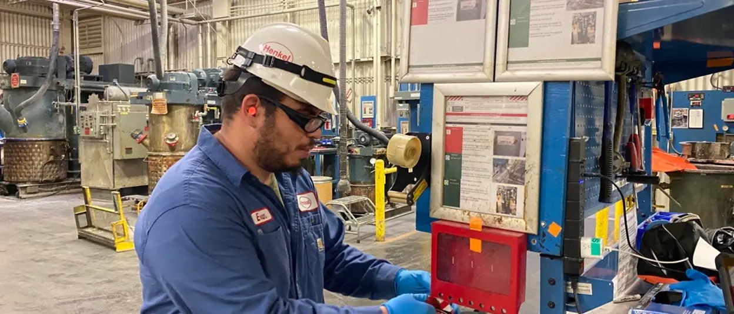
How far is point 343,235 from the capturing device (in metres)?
1.93

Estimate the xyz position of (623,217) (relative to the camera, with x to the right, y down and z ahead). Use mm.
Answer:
(958, 228, 2057)

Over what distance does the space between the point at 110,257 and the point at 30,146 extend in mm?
5023

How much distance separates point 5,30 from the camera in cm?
1359

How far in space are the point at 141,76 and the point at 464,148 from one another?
13.3 meters

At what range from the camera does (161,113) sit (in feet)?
24.5

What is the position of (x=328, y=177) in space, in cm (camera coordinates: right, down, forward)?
(-50, 27, 720)

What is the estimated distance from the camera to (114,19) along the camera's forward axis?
14375 mm

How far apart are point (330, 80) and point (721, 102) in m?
6.64

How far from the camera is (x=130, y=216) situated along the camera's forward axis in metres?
7.63

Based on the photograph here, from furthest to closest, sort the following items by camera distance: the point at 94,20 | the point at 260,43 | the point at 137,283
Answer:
the point at 94,20
the point at 137,283
the point at 260,43

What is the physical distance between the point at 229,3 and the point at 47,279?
28.2ft

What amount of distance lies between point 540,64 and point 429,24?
0.38 meters

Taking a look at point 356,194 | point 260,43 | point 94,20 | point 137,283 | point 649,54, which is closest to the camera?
point 260,43

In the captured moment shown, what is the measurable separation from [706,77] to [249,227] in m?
8.51

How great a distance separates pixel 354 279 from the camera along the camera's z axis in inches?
75.1

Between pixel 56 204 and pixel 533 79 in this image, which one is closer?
pixel 533 79

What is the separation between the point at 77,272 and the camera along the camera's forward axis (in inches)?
193

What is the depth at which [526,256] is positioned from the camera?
164cm

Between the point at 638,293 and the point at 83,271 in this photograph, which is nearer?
the point at 638,293

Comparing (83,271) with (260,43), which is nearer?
(260,43)

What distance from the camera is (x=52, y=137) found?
31.2ft

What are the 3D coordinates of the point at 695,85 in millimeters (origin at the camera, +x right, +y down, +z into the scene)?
(4862, -1058, 8141)
